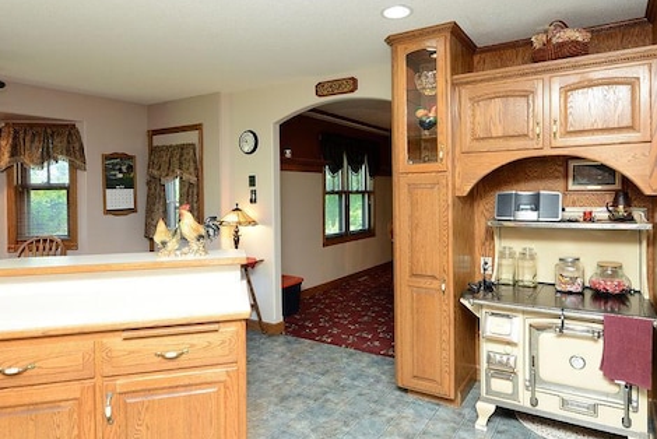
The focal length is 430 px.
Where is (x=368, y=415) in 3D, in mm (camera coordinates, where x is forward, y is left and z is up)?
(2924, -270, -1306)

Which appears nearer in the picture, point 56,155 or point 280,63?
point 280,63

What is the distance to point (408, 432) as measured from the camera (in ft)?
8.87

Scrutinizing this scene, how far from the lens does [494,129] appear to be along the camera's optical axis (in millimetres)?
2762

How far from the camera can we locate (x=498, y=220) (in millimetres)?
2929

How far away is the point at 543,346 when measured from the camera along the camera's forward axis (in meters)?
2.58

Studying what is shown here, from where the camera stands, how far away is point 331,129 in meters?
6.54

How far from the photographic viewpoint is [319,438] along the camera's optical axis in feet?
8.77

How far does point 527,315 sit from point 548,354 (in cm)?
25

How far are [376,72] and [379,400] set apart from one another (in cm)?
268

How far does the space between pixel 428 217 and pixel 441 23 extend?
1294 mm

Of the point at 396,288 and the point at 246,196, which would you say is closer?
the point at 396,288

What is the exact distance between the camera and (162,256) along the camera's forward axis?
2194 millimetres

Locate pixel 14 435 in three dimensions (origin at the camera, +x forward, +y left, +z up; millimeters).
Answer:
(1736, 1195, -821)

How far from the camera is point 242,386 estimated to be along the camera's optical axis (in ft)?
6.28

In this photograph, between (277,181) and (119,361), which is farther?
(277,181)

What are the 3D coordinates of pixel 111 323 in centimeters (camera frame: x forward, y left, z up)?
(176, 85, -41)

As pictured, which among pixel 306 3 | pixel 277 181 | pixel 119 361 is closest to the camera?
pixel 119 361

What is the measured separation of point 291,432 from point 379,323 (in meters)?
2.34

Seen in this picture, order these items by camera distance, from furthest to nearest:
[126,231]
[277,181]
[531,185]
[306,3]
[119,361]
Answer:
[126,231] → [277,181] → [531,185] → [306,3] → [119,361]

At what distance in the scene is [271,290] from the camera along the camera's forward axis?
4.65 m

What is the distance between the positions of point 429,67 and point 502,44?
0.68 meters

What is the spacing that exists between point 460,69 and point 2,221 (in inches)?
201
